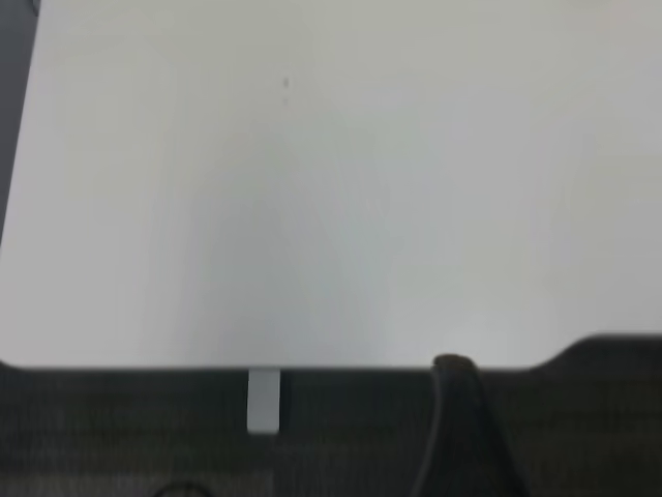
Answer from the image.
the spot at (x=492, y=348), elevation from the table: 0 mm.
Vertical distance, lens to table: 470 mm.
